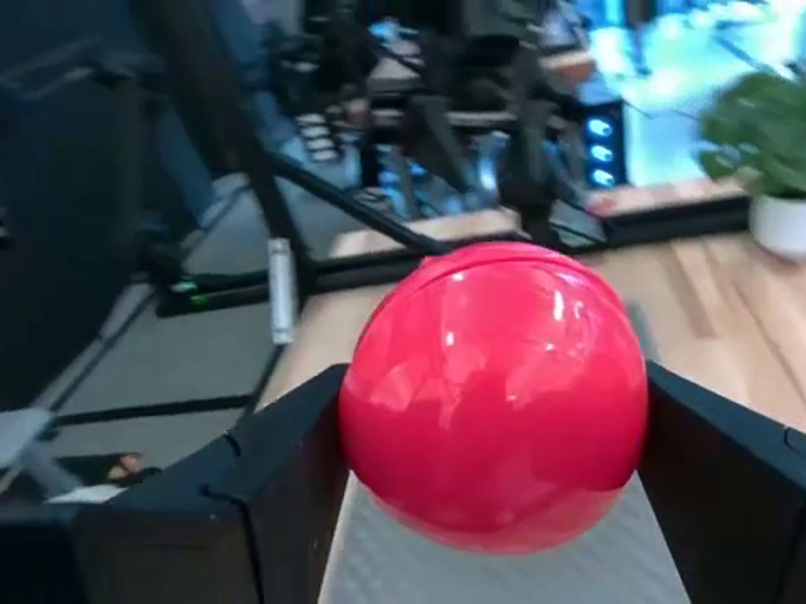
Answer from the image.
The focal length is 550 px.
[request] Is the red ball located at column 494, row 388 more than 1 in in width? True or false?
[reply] true
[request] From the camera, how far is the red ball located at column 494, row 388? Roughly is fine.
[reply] Looks like 8 cm.
